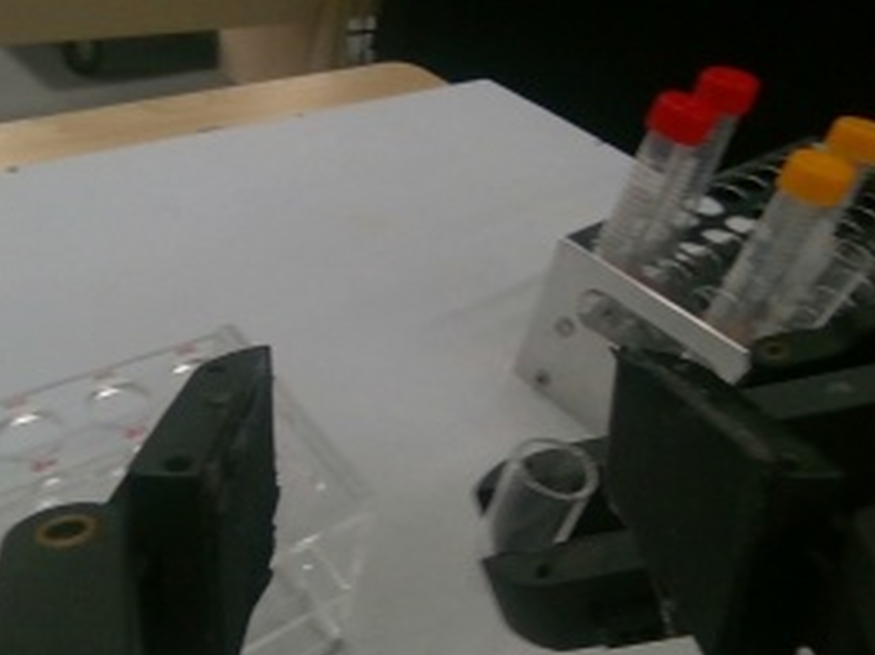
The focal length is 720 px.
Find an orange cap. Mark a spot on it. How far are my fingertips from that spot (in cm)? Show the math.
Where the fingertips would meet: pixel (434, 433), depth ≈ 11.2 cm
Orange cap: pixel (816, 174), depth ≈ 23.7 cm
Ahead = object depth - fingertip depth = 23.7 - 11.2 = 12.5 cm
Right of the fingertips ≈ 13.9 cm
Down from the fingertips ≈ -7.8 cm
Distance = √(ahead² + right² + down²) = √(12.5² + 13.9² + (-7.8)²) = 20.3 cm
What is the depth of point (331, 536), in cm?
17.8
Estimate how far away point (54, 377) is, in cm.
29.4
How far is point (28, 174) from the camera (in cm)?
40.3
